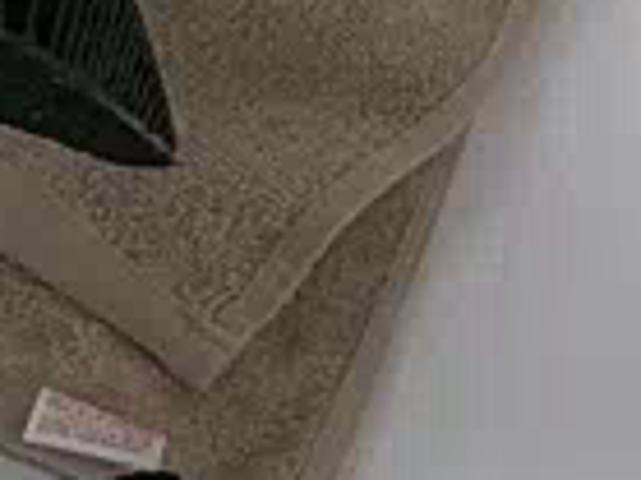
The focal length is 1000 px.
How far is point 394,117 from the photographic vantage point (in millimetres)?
273

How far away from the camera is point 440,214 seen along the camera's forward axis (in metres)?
0.28

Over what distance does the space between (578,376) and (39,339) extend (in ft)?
0.46

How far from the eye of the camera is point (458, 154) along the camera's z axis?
0.28 m

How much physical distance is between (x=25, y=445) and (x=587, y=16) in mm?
204

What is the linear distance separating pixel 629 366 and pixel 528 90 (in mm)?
89

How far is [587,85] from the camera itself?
0.31 meters

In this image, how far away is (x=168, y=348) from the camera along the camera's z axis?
0.25 meters

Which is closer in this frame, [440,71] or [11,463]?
[11,463]

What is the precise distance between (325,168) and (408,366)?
5.7cm

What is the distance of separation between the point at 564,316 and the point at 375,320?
0.06 m

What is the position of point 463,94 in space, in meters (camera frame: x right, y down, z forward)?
(0.040, -0.040, 0.280)

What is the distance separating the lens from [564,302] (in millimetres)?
284

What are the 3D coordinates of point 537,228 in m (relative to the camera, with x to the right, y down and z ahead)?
(0.064, -0.004, 0.289)

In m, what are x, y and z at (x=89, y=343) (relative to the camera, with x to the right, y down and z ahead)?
(-0.052, 0.025, 0.249)

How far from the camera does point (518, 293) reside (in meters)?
0.28

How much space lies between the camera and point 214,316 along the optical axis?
0.25 meters

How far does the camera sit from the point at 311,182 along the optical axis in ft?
0.86

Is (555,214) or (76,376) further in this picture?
(555,214)

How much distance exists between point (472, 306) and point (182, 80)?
0.314ft
